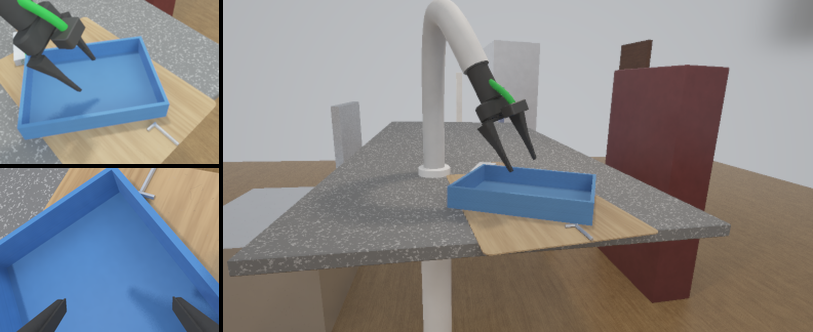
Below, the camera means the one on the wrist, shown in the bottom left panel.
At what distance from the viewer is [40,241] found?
0.802ft

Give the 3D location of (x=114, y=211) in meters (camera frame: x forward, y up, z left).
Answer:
(0.232, 0.055, -0.008)

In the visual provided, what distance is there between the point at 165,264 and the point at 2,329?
0.203 metres

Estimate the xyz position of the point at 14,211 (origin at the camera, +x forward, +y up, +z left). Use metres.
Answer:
(0.300, 0.070, 0.171)

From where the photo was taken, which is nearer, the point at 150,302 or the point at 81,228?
the point at 150,302

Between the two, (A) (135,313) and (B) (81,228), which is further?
(B) (81,228)

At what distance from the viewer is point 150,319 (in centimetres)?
17.4

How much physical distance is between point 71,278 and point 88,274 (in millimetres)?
25

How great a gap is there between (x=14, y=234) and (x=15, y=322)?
0.112m

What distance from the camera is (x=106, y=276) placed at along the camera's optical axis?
0.205m

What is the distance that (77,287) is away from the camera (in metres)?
0.212

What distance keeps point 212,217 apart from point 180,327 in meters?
0.136

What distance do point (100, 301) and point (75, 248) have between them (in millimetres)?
82

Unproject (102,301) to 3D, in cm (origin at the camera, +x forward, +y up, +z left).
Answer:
(19.7, -6.3, 0.8)

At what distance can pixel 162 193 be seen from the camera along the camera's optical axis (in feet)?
0.729

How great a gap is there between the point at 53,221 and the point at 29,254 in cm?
7.0

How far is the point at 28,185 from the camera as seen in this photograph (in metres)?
0.312

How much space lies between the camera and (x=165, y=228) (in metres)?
0.156

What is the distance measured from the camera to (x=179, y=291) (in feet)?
0.573

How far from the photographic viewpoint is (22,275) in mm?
243
